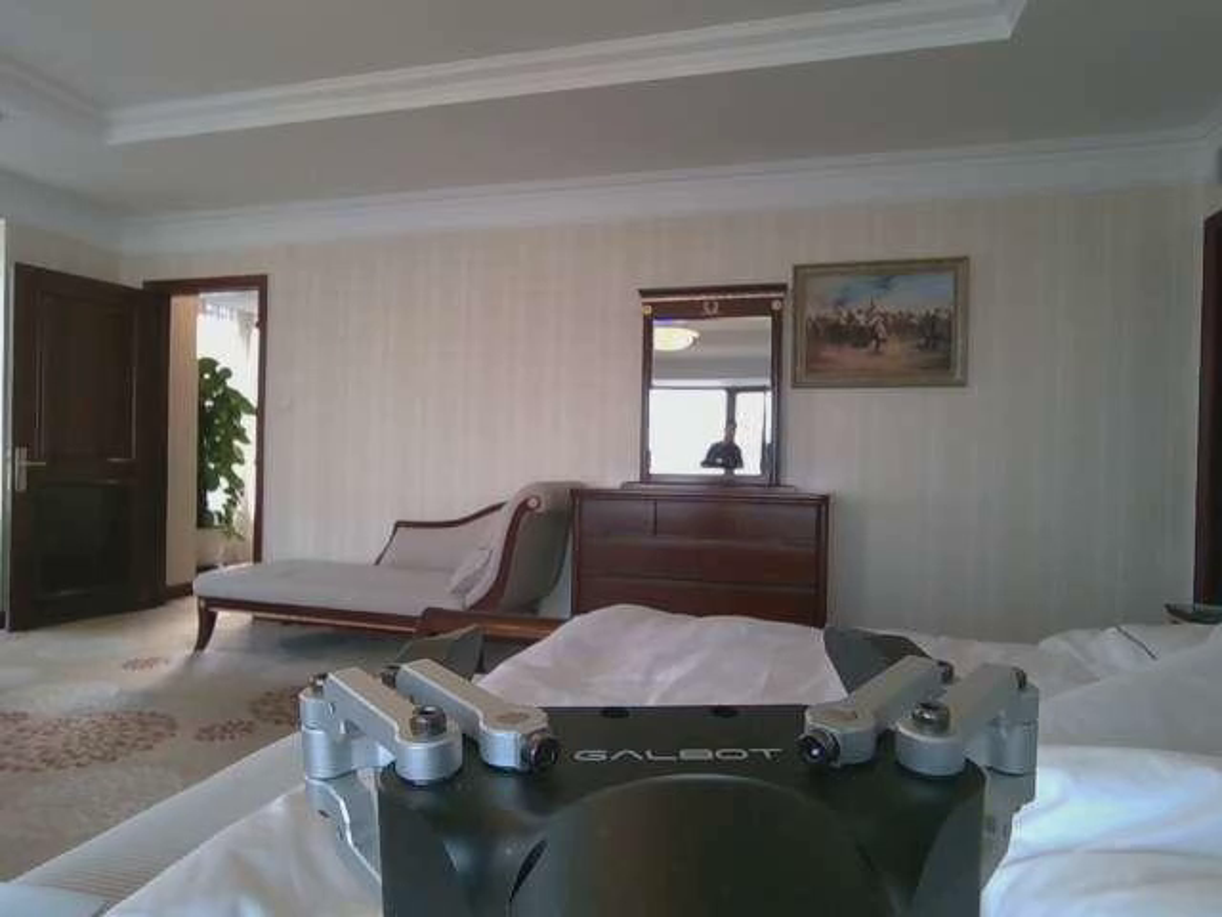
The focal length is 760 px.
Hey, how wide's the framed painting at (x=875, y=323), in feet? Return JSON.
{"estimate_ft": 2.5}
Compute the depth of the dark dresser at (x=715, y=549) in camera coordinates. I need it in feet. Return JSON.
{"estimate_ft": 10.7}
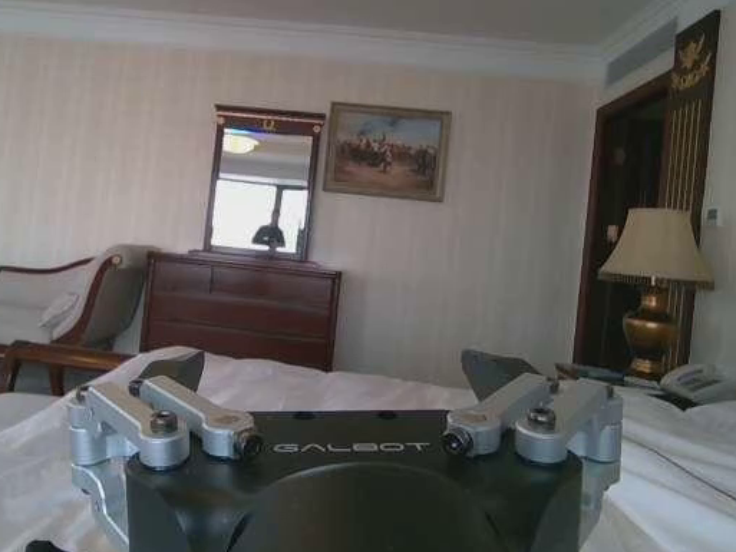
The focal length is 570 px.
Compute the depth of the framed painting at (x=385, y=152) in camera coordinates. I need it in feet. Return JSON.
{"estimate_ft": 12.1}
